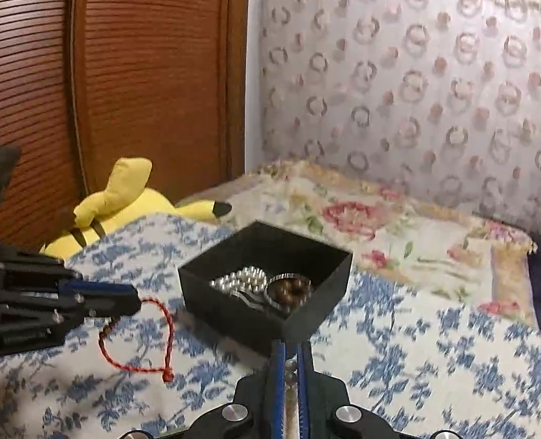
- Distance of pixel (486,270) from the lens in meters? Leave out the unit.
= 0.87
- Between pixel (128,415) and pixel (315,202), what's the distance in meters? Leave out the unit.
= 1.15
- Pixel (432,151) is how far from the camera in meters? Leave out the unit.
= 1.85
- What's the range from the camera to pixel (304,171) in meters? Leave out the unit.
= 1.50
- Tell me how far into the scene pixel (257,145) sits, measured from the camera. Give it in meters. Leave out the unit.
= 2.49
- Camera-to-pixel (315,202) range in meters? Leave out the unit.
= 1.30
